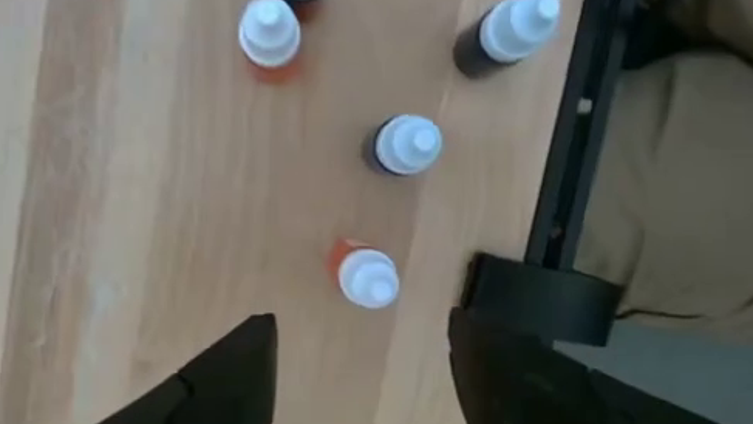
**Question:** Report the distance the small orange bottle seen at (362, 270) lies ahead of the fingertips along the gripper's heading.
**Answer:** about 0.037 metres

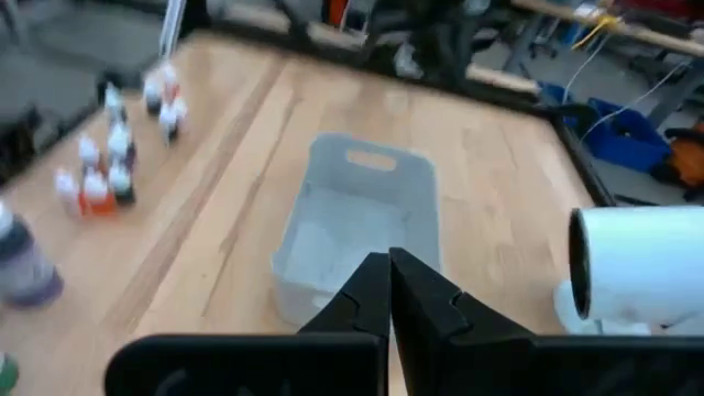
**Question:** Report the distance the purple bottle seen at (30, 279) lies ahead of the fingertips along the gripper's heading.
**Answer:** about 0.133 metres

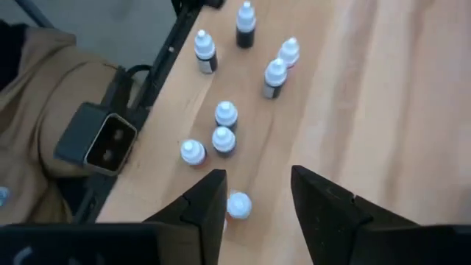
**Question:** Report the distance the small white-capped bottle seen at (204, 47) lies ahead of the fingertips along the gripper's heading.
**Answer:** about 0.122 metres

